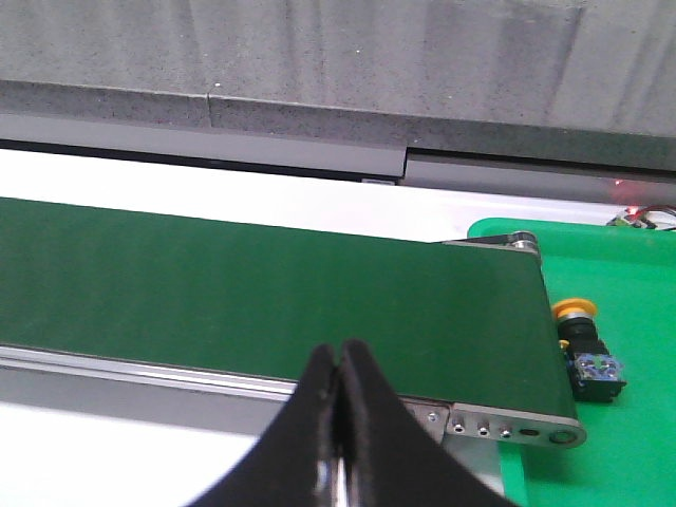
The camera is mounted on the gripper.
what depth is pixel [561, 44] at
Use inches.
roughly 28.6 in
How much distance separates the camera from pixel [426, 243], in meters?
roughly 0.427 m
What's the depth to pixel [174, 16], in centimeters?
roughly 75.0 cm
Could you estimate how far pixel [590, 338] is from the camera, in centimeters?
roughly 40.7 cm
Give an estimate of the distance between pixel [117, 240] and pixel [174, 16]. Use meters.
roughly 0.465 m
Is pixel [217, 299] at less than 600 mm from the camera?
yes
